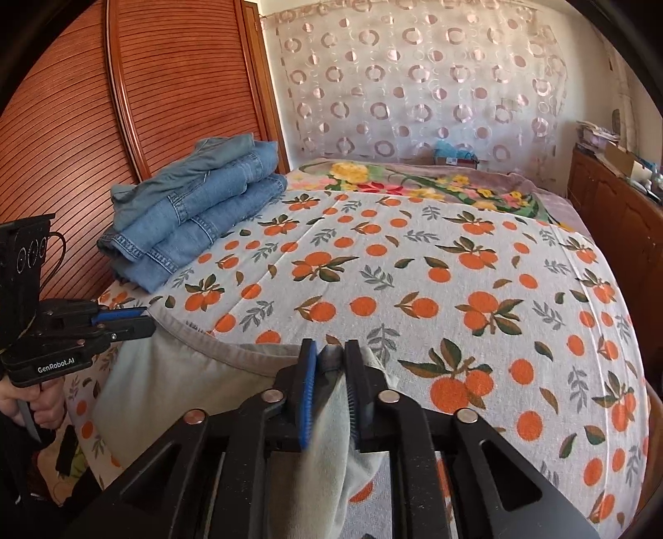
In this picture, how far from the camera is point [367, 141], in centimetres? About 182.9 centimetres from the camera.
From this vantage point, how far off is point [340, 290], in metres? Its depth is about 0.223 metres.
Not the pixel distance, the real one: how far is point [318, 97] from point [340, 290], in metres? Straight line: 2.122 metres.
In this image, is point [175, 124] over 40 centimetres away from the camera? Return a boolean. true
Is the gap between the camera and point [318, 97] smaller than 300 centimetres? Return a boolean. true
